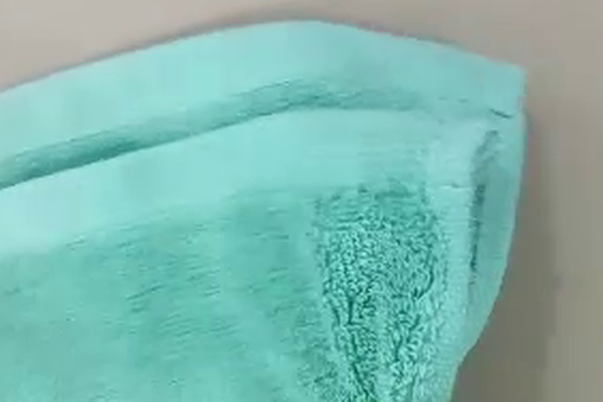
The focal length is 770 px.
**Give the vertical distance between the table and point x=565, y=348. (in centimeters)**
approx. 0.0 centimetres

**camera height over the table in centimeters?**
approx. 19.6 centimetres

